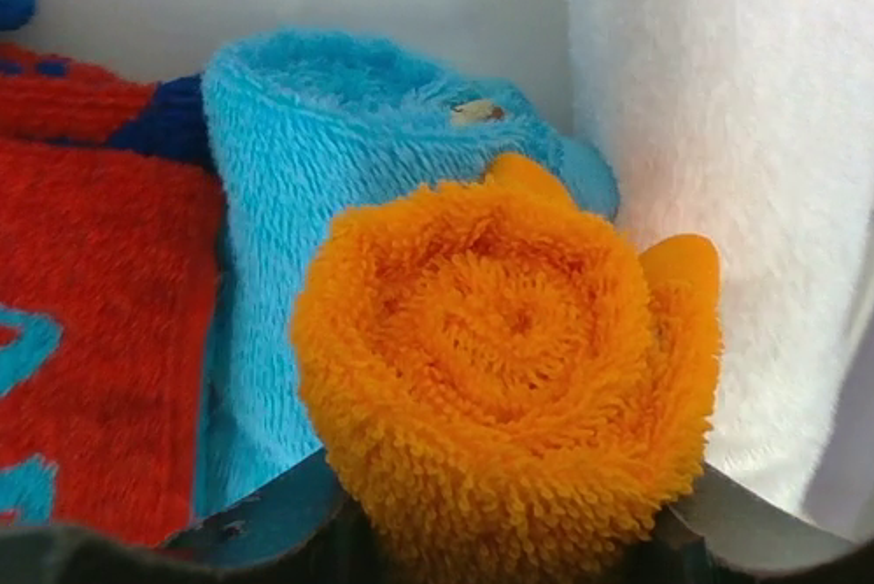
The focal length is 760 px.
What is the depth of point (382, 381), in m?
0.087
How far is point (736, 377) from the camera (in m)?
0.156
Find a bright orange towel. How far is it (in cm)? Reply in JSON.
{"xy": [507, 344], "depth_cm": 9.4}
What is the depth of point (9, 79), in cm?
11.1
